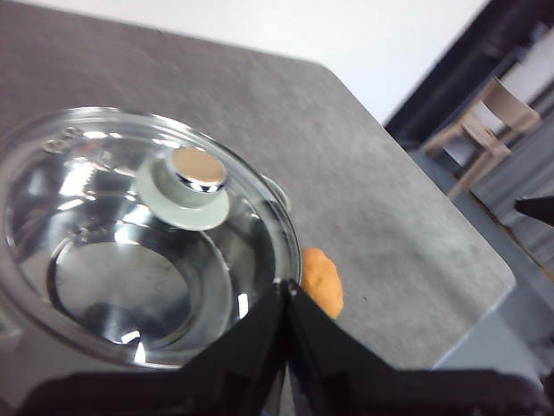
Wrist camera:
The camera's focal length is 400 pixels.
**Question:** Find the depth of the lid @ <136, 219>. Answer in centimeters.
**Answer:** 41.5 centimetres

**Question:** what is distance between the spot at <42, 342> and the spot at <320, 18>
Answer in centimeters.
**Answer:** 104.5 centimetres

**Question:** At what distance from the camera does the potato @ <322, 280> appear, in centimeters?
**Answer:** 48.5 centimetres

**Question:** Please give distance of the lid @ <136, 219> from the spot at <327, 265>. Answer in centimeters.
**Answer:** 23.4 centimetres

**Question:** How far back from the lens is the spot at <118, 20>, in centimeters?
**Answer:** 76.1 centimetres

**Question:** Depth comparison between the spot at <79, 218> and the spot at <42, 342>: which is farther?
**Answer:** the spot at <79, 218>

